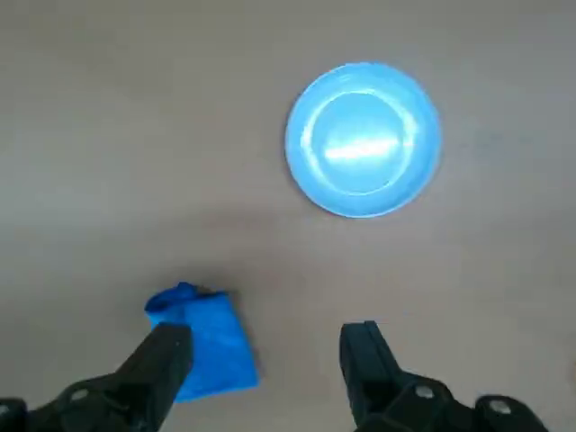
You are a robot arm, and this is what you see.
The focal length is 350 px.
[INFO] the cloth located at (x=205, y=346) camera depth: 0.479 m
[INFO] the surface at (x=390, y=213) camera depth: 0.485 m
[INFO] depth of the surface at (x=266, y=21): 0.461 m
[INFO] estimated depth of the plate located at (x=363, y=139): 0.468 m
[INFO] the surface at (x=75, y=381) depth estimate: 0.508 m
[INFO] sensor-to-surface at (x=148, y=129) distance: 0.474 m
